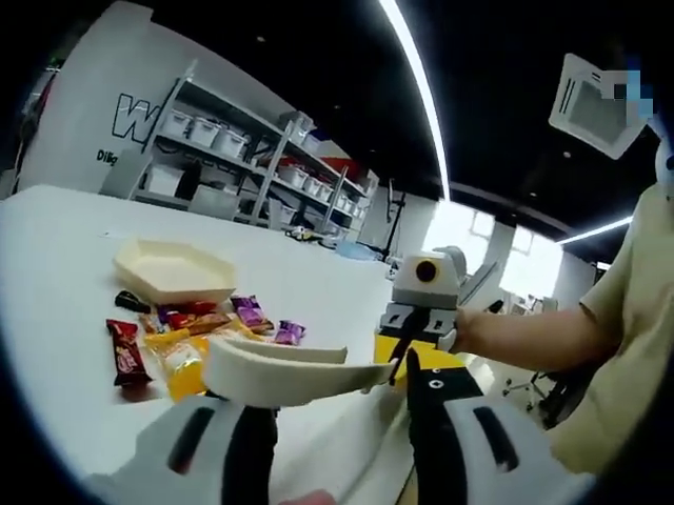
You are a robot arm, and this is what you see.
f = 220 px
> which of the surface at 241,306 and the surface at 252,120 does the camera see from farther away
The surface at 252,120, by depth.
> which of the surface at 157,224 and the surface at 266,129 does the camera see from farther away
The surface at 266,129, by depth.
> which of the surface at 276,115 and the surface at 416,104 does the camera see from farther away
The surface at 276,115, by depth.
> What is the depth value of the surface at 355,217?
I'd estimate 4.70 metres.
